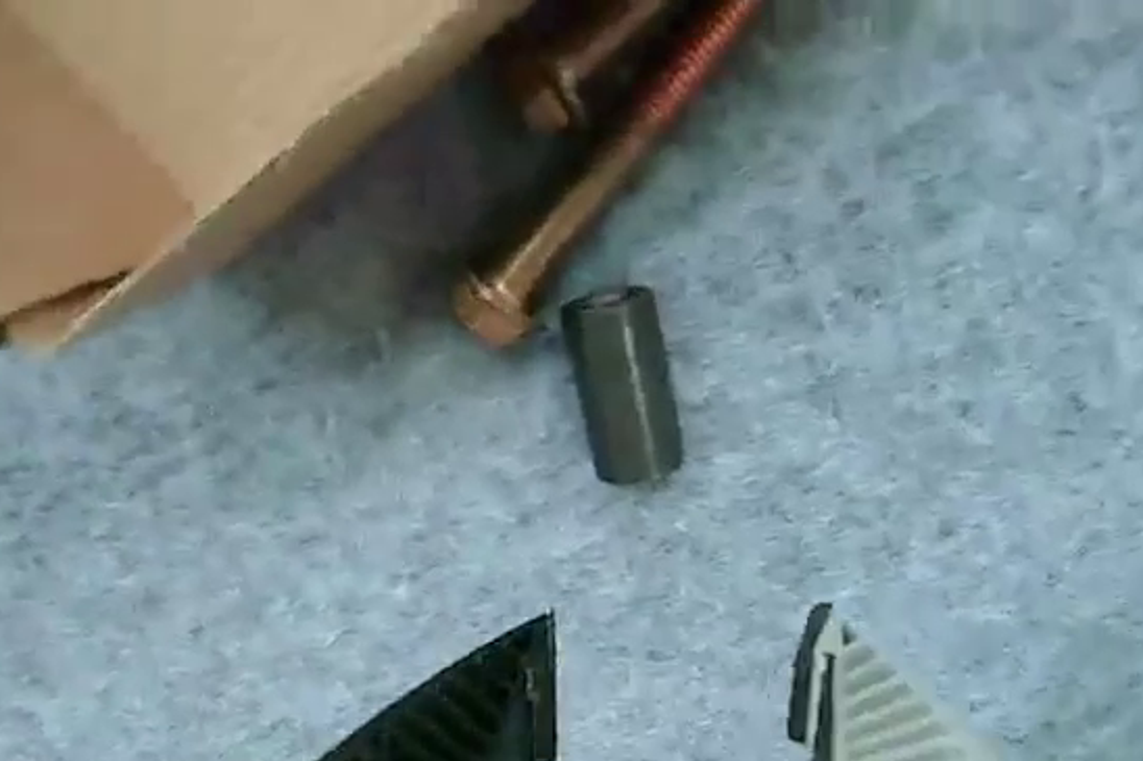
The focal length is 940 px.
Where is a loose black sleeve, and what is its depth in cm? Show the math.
Position in the image: (624, 384)
Endpoints: (603, 290), (643, 482)
Apparent size = sqrt((643 - 603)^2 + (482 - 290)^2) = 196 px
True size: about 3.5 cm
Distance from the camera = focal length * true size / apparent size = 940 * 3.5 / 196 = 16.8 cm
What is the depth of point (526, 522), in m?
0.191
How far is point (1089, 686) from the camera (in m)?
0.201
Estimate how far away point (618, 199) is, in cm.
16.4
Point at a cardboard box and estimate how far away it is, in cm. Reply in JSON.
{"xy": [126, 126], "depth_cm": 15.8}
